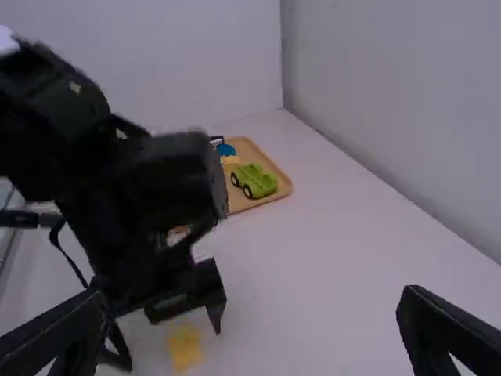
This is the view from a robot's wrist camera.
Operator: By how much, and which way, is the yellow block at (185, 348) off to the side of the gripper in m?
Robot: Centering the tool tip on the yellow block at (185, 348) calls for a sideways translation of 0.080m left.
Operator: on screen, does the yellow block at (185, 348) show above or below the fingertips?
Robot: In the shot, the yellow block at (185, 348) is below the fingertips.
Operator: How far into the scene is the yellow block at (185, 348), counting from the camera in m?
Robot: From the viewpoint of this photo, the yellow block at (185, 348) is 0.362m away.
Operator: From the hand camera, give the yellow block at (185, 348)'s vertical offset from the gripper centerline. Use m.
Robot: The TCP, moving up or down in the tool frame to center on the yellow block at (185, 348), needs to go 0.253m down.
